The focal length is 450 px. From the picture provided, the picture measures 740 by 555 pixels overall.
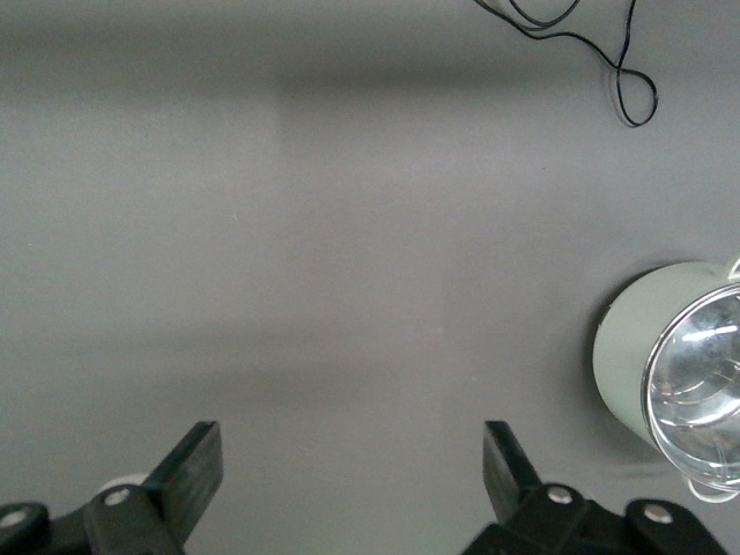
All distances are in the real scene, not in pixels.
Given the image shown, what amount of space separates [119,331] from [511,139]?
0.585 meters

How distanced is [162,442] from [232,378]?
0.471ft

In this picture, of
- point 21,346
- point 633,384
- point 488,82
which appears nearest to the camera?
point 633,384

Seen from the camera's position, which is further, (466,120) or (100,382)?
(100,382)

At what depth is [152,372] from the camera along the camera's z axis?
621 mm

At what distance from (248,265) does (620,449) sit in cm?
59.4

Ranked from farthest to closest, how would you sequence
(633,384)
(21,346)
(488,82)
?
(21,346), (488,82), (633,384)

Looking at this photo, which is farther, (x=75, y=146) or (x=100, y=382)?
(x=100, y=382)

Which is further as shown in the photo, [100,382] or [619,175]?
[100,382]

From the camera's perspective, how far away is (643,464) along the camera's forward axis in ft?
2.142

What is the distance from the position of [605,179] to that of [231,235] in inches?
19.55

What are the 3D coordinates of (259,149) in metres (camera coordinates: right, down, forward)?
(-0.146, -0.166, 0.573)

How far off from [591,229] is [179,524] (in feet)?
1.964

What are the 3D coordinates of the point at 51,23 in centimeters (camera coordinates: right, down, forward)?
(-39.5, -31.4, 54.5)

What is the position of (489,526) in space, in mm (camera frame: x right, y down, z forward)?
(23, 50, 89)

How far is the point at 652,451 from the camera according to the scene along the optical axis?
2.132ft

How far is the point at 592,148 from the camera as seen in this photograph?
0.577 meters

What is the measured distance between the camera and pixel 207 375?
0.622 metres

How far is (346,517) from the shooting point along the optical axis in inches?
26.02

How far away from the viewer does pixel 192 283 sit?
0.601m

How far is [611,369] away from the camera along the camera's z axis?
1.873ft

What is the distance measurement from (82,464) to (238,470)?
0.226 metres

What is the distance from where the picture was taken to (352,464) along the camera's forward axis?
647mm
